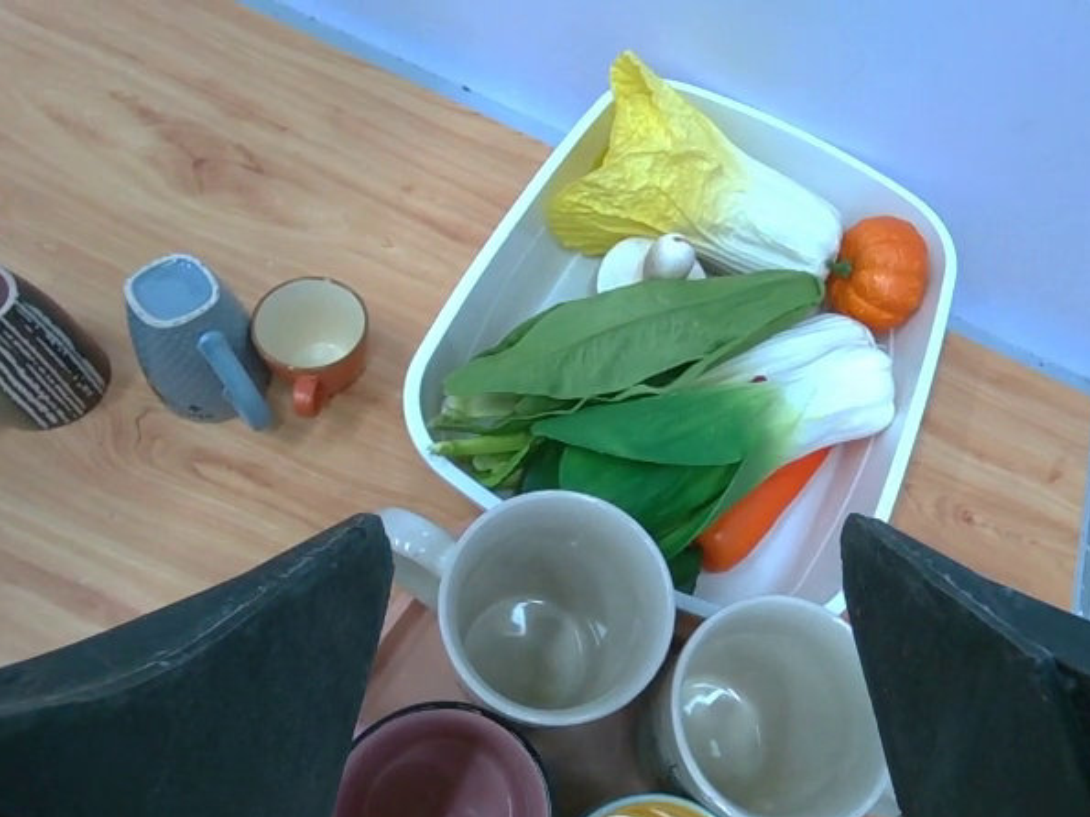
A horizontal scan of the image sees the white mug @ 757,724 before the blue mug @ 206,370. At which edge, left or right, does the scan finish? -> Left.
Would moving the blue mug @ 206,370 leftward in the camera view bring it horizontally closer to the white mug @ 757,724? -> No.
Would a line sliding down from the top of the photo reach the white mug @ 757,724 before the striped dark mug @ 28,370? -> No.
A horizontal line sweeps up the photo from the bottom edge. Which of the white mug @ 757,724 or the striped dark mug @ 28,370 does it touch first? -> The white mug.
